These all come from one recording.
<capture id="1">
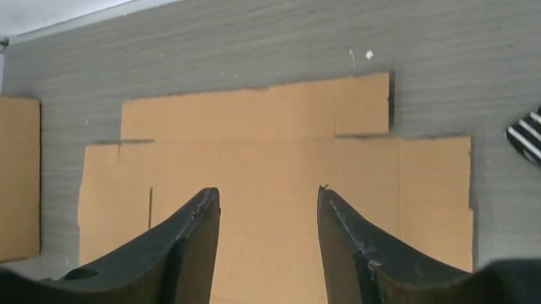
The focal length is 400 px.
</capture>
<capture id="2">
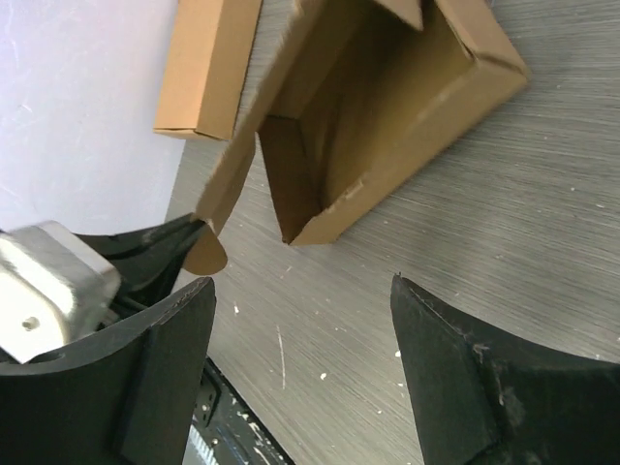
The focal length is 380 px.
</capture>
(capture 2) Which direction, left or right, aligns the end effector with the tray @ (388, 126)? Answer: Right.
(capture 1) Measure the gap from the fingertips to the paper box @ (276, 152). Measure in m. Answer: Approximately 0.286 meters.
